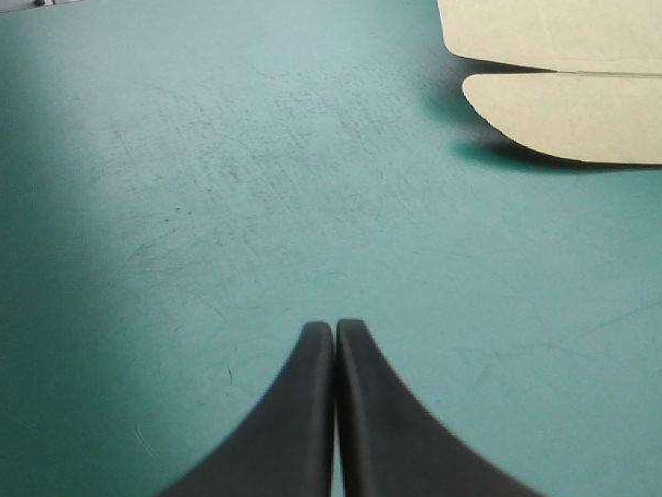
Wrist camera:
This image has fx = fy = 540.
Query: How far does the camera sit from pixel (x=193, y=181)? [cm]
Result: The distance between the lens and pixel (x=193, y=181) is 43 cm.
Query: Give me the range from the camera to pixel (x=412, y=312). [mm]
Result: The estimated depth of pixel (x=412, y=312) from the camera is 347 mm.
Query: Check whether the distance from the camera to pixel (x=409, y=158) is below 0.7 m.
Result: yes
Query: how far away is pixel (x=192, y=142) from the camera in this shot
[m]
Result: From the viewpoint of this photo, pixel (x=192, y=142) is 0.46 m away.
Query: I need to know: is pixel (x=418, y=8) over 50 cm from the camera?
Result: yes
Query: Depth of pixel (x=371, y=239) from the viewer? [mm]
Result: In camera coordinates, pixel (x=371, y=239) has a depth of 391 mm.
